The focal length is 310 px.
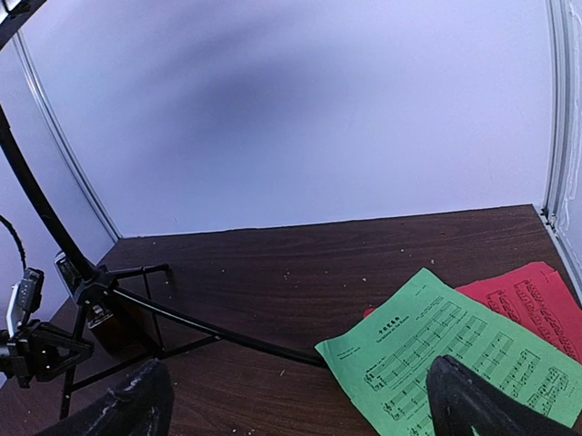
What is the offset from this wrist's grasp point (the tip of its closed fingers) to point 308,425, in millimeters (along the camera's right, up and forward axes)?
(14, -185, 206)

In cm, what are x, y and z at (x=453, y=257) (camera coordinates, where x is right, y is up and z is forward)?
(25.0, -6.6, 44.3)

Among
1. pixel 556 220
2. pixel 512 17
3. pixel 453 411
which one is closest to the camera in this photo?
pixel 453 411

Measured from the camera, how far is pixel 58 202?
737mm

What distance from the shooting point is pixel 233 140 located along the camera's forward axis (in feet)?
1.943

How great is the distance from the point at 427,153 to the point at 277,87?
0.284m

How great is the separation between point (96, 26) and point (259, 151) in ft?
1.626

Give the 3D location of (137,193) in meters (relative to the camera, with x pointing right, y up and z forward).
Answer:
(-0.429, 0.060, 0.768)

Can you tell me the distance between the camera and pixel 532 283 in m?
0.338

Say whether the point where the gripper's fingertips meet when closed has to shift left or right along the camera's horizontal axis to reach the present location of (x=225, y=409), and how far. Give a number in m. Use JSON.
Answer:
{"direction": "left", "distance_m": 0.092}

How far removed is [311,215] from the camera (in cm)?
63.9

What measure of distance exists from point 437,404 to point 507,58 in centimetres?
50.4

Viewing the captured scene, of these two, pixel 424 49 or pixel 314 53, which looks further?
pixel 314 53

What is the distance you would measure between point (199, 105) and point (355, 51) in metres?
0.316

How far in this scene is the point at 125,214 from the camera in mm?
840

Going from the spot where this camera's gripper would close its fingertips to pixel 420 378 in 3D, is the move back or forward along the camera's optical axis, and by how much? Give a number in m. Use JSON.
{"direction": "forward", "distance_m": 0.210}

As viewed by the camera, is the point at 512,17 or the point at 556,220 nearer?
the point at 512,17

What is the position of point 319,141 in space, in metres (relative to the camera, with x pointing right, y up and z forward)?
(0.044, 0.134, 0.544)

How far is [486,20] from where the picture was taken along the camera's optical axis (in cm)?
34.0

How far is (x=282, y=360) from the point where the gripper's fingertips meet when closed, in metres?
0.328

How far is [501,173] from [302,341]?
443mm

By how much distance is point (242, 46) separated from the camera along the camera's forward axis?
0.480 meters

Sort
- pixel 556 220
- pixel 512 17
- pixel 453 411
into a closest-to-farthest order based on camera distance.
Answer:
pixel 453 411
pixel 512 17
pixel 556 220

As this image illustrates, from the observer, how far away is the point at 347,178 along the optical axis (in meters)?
0.569

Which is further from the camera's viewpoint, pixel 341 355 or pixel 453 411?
pixel 341 355

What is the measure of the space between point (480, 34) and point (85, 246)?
1112mm

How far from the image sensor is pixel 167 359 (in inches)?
17.15
